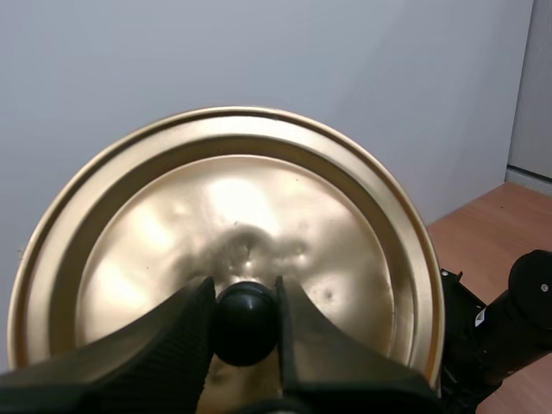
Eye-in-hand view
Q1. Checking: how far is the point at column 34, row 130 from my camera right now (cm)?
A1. ~33.0 cm

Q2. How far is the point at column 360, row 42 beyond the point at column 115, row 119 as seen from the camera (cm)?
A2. ~9.2 cm

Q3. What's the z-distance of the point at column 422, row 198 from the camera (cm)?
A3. ~65.9 cm

